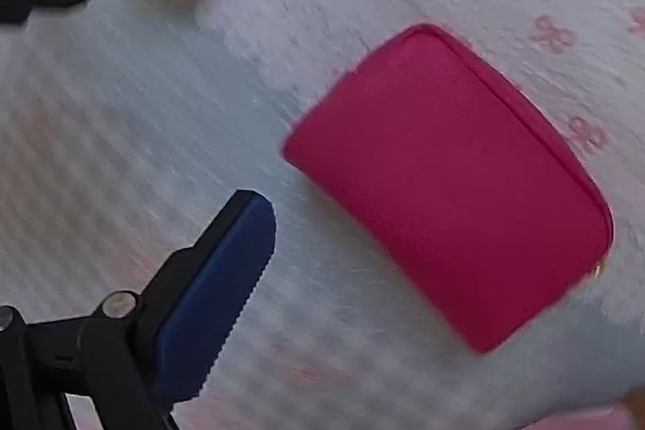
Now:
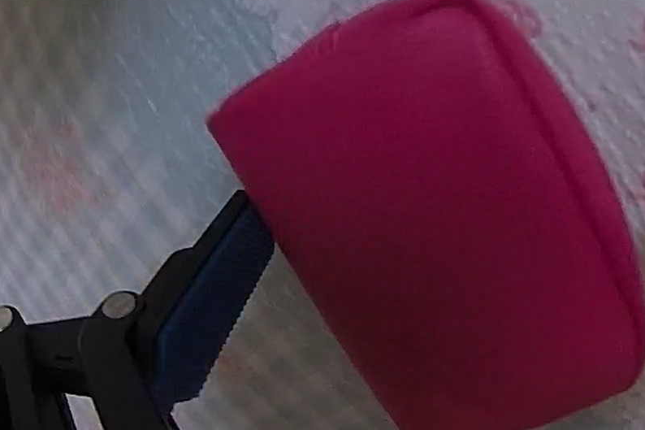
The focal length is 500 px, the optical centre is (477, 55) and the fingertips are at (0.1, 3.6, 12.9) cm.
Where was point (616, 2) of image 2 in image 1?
[513, 16]
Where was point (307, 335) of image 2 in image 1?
[374, 321]
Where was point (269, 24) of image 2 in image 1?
[294, 96]
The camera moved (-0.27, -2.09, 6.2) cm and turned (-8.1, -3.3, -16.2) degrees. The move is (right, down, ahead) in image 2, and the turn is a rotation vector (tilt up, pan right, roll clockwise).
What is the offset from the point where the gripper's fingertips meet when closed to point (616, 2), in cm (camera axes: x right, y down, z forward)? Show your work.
Same point in image 1: (513, 16)
Lens distortion: too large to triangulate
Depth ~ 11.5 cm
Right of the camera = (x - centre x) * depth / focal length = (616 - 477) * 11.5 / 500 = 3.2 cm
Down from the camera = (y - centre y) * depth / focal length = (2 - 55) * 11.5 / 500 = -1.2 cm
From the fingertips = (right, down, depth) - fingertips = (3.2, -1.2, 11.5) - (0.1, 3.6, 12.9) = (3.1, -4.8, -1.4) cm
Would the fingertips close on that exact spot? no
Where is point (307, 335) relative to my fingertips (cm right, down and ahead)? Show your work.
Same point in image 1: (374, 321)
Lens distortion: too large to triangulate
Depth ~ 13.1 cm
Right of the camera ~ -5.3 cm
Down from the camera ~ 8.7 cm
From the fingertips = (right, down, depth) - fingertips = (-5.3, 8.7, 13.1) - (0.1, 3.6, 12.9) = (-5.4, 5.1, 0.2) cm
Would the fingertips close on that exact spot? no
